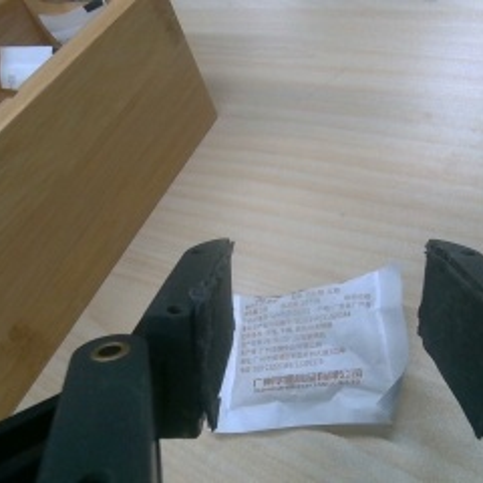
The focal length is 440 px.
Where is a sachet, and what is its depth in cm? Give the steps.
Location: (314, 349)
Edge pixels: (304, 289), (313, 426)
Apparent size = √((313 − 304)² + (426 − 289)²) = 137 px
Real size ≈ 4.3 cm
Distance from the camera = focal length × real size ÷ apparent size = 440 × 4.3 ÷ 137 = 13.8 cm
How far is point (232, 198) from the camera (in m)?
0.203
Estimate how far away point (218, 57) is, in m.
0.278
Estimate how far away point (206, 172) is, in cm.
21.7
